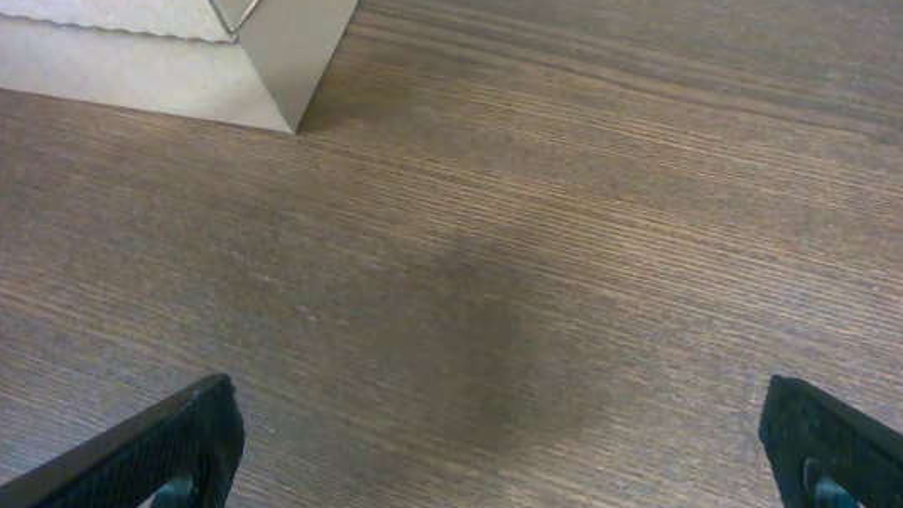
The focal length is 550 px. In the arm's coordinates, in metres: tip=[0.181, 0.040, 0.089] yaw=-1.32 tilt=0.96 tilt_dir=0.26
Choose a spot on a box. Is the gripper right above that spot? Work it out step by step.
Box: at (161, 4)
Going straight down, the gripper lands at: (510, 460)
Error right in the picture ≈ -0.123 m
Error up in the picture ≈ 0.136 m
Picture right, in the arm's axes = (cos(yaw), sin(yaw)) = (cos(-1.32), sin(-1.32)) = (0.248, -0.969)
Picture up, in the arm's axes = (-sin(yaw), cos(yaw)) = (0.969, 0.248)
Move = error right · picture right + error up · picture up = -0.123 · (0.248, -0.969) + 0.136 · (0.969, 0.248) = (0.101, 0.153) m
New position = tip + move = (0.181, 0.040) + (0.101, 0.153) = (0.282, 0.193) m
Distance to move = √(0.101² + 0.153²) = 0.183 m
Lined up (within 0.02 m)? 0.183 ≥ 0.02, so no
